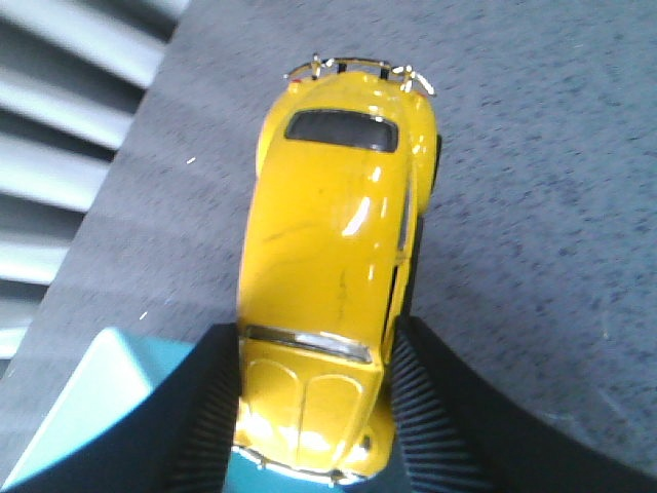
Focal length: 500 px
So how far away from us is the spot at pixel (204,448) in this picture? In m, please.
roughly 0.084 metres

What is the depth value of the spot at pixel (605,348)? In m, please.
roughly 0.244 metres

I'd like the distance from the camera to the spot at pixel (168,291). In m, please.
roughly 0.453 metres

